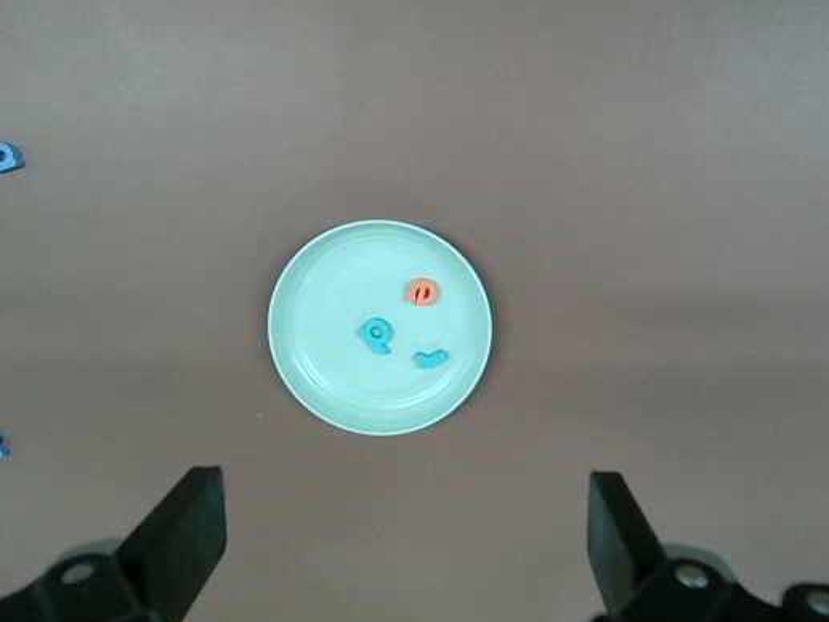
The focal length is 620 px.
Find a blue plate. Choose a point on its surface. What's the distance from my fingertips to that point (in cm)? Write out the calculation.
Where the fingertips would meet: at (412, 484), depth ≈ 16.4 cm
Blue plate: at (379, 361), depth ≈ 57.7 cm
Forward = object depth − fingertip depth = 57.7 − 16.4 = 41.3 cm
Right of the fingertips ≈ -5.8 cm
Down from the fingertips ≈ 3.5 cm
Straight-line distance = √(forward² + right² + down²) = √(41.3² + (-5.8)² + 3.5²) = 41.9 cm
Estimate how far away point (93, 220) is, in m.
0.56
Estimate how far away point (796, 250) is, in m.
0.56
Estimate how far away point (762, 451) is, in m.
0.59
